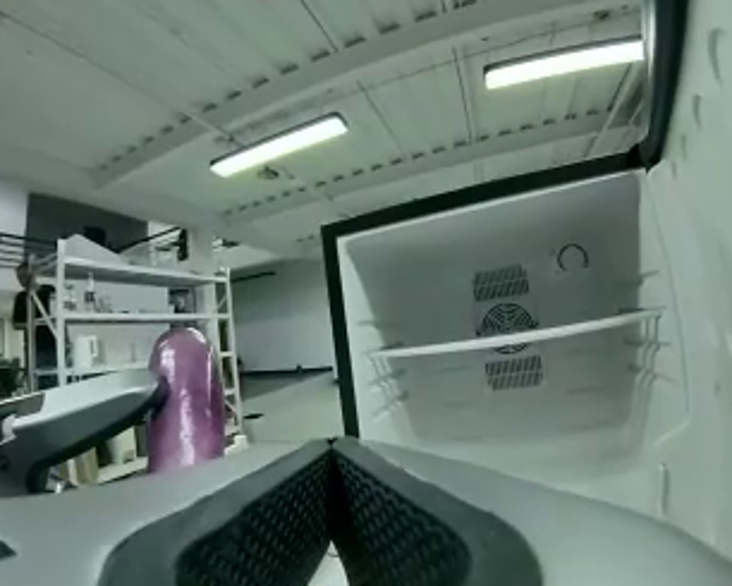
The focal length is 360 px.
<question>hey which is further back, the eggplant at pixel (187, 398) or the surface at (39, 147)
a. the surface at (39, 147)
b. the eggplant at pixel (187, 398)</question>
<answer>a.</answer>
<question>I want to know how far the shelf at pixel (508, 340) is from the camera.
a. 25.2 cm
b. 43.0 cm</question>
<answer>b.</answer>
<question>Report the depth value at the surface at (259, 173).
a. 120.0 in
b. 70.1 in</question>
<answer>a.</answer>
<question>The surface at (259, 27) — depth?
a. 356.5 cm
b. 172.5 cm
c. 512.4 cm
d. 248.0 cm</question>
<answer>b.</answer>
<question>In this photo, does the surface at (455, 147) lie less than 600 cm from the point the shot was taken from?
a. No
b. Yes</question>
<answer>b.</answer>
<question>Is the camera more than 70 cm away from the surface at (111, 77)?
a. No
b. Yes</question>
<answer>b.</answer>
